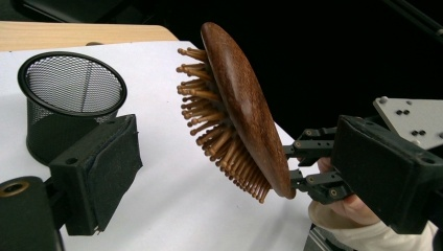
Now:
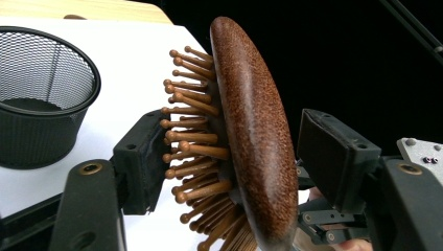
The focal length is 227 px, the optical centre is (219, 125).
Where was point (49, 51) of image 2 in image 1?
[83, 69]
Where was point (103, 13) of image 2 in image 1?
[118, 37]
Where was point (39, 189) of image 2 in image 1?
hidden
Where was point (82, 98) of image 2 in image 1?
[111, 104]
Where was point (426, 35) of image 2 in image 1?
[425, 19]
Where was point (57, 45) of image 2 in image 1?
[90, 63]
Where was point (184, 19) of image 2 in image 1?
[188, 35]
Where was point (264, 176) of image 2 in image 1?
moved
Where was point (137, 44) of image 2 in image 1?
[149, 60]
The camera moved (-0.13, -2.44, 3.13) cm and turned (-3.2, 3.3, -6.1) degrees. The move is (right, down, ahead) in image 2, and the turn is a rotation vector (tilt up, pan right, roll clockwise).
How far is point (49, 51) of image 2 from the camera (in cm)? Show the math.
Same point in image 1: (83, 69)
Lens distortion: small
Corrected for the turn = (83, 69) rotated by (3.2, -3.3, 6.1) degrees = (70, 37)
Parallax in x = 70 - 49 = 21 px
Pixels from centre = 70 - 219 = -149 px
Depth = (focal length × move right - pixels from centre × move ahead) / parallax = (227 × (-0.13) - (-149) × 3.13) / 21 = (-29.51 - (-466.37)) / 21 = 436.86 / 21 = 20.8 cm
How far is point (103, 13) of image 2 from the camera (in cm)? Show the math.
Same point in image 1: (118, 37)
Lens distortion: small
Corrected for the turn = (118, 37) rotated by (3.2, -3.3, 6.1) degrees = (110, 8)
Parallax in x = 110 - 103 = 7 px, too small to triangulate
Estimated depth ≈ 44.0 cm
